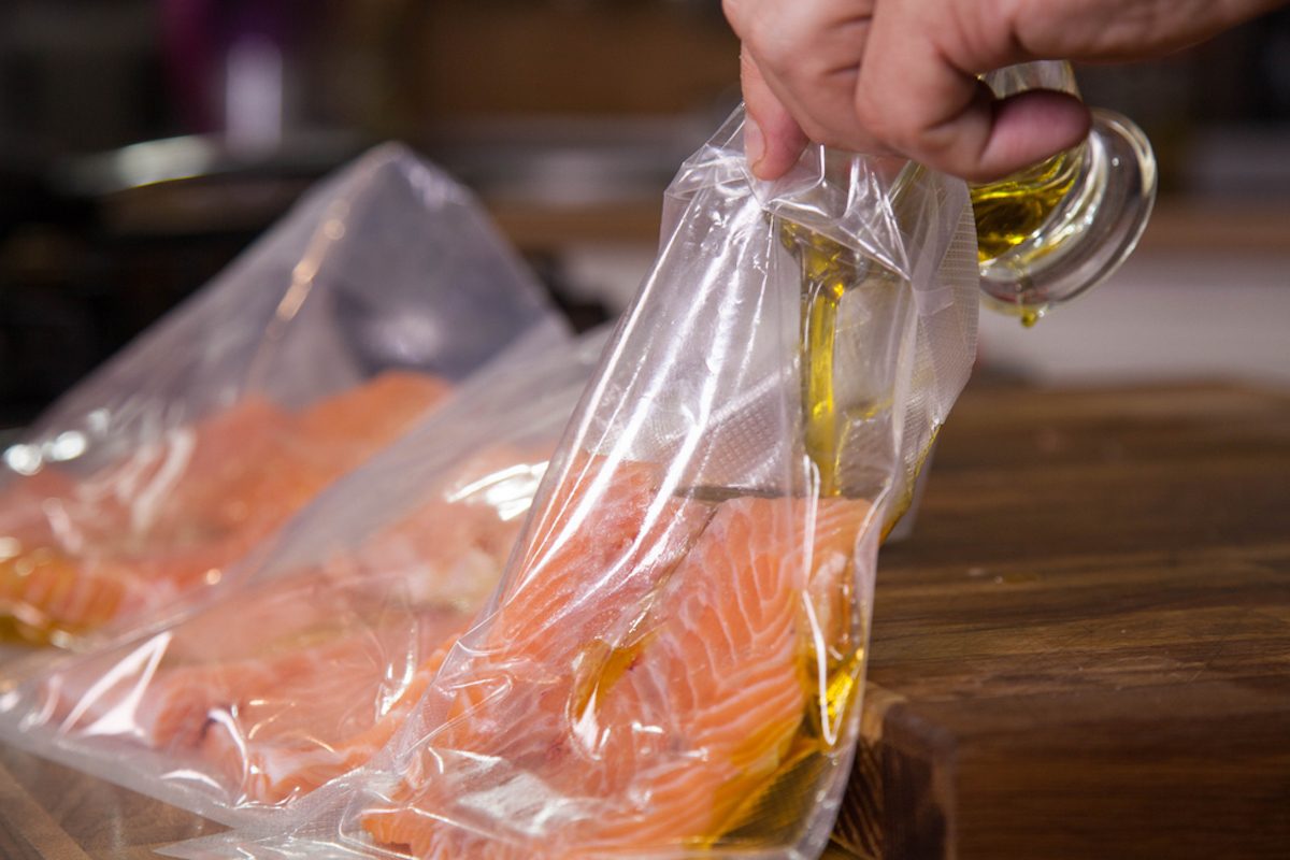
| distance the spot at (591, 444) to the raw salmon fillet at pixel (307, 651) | 0.120m |
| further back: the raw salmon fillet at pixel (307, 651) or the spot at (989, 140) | the raw salmon fillet at pixel (307, 651) |
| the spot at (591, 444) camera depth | 0.597m |
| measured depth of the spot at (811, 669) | 0.552m |
